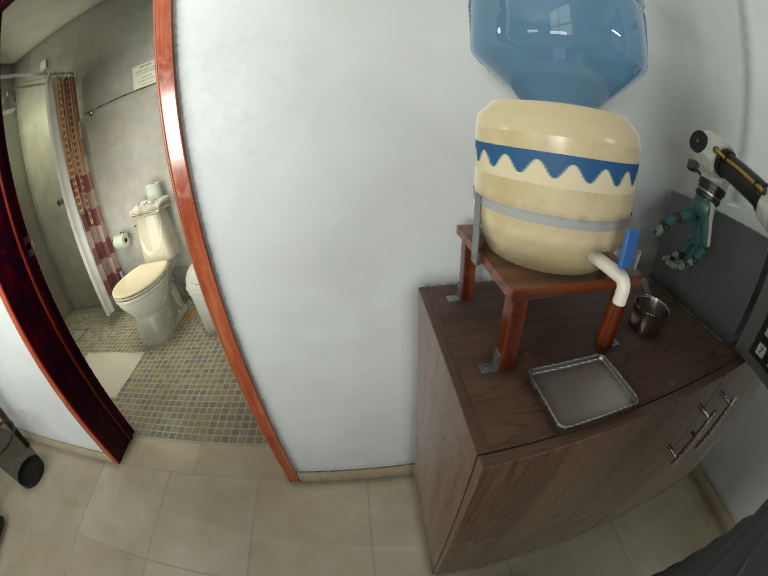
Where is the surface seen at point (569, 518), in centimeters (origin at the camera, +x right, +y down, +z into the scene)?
(43.3, 53.9, 54.9)

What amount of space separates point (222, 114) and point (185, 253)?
6.624ft

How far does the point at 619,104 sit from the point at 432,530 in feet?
3.732

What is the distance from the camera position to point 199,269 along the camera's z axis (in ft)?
2.018

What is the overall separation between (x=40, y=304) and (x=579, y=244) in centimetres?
155.9

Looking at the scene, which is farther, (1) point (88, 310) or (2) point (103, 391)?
(1) point (88, 310)

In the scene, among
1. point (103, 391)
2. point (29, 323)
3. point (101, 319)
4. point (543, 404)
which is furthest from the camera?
point (101, 319)

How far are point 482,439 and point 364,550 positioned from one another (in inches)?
32.80

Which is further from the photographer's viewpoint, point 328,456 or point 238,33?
point 328,456

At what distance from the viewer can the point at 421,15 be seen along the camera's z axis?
431mm

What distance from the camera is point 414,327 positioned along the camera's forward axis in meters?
0.752

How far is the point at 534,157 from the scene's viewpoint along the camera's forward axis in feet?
1.084

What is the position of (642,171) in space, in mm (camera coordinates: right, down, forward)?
(636, -287, 599)

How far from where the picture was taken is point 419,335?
72.4 cm

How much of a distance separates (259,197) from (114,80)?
223.3 cm

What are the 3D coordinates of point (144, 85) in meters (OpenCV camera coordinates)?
(-1.595, -1.349, 1.483)

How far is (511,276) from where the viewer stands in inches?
15.92

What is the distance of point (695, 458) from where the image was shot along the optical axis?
628 mm

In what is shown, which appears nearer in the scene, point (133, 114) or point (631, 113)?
point (631, 113)

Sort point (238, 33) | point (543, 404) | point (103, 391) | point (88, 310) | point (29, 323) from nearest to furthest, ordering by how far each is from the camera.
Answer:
point (543, 404) < point (238, 33) < point (29, 323) < point (103, 391) < point (88, 310)

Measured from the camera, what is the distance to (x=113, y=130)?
1.583 meters

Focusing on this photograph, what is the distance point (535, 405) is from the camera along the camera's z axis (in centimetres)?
39.5

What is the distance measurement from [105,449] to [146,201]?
5.227ft
